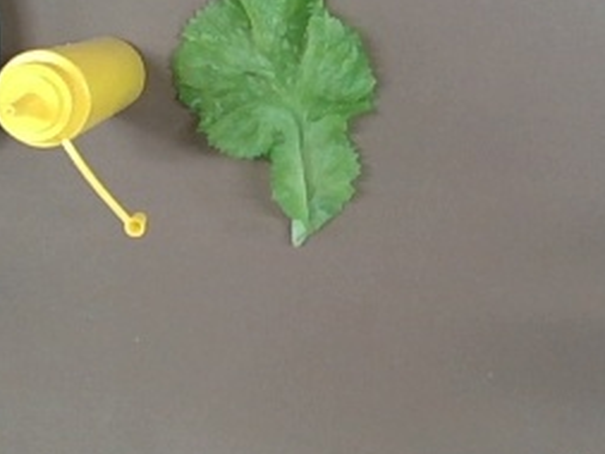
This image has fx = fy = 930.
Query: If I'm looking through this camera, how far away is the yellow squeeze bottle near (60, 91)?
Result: about 43.5 centimetres
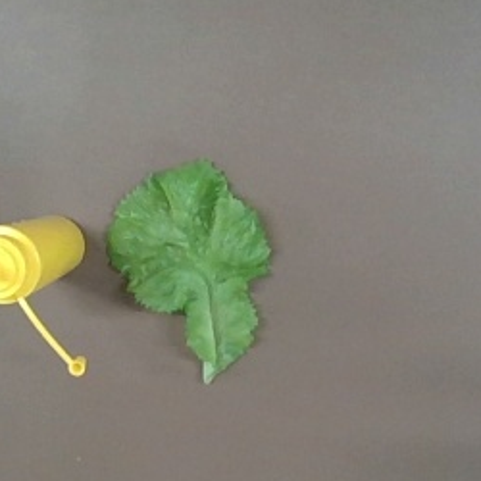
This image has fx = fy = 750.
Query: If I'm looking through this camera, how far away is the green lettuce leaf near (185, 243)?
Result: about 56.9 centimetres
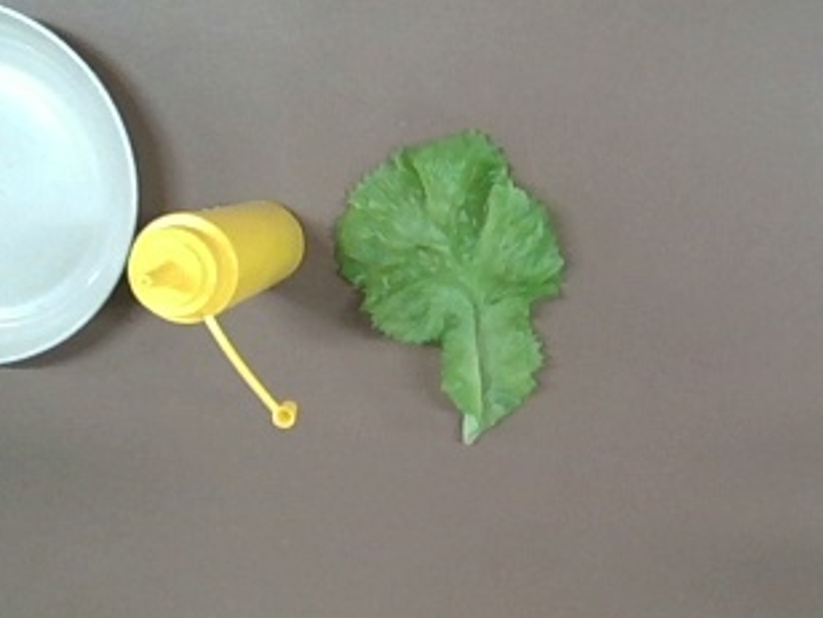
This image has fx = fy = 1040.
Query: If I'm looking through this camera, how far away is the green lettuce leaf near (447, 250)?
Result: about 56.6 centimetres
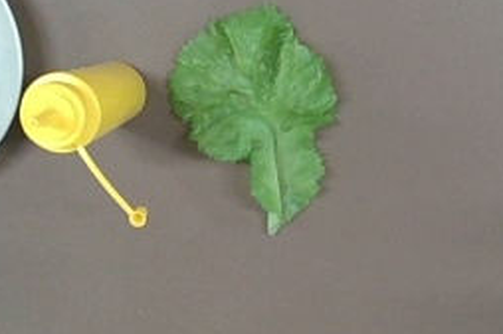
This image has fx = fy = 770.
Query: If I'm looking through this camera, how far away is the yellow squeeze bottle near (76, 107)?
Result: about 43.5 centimetres
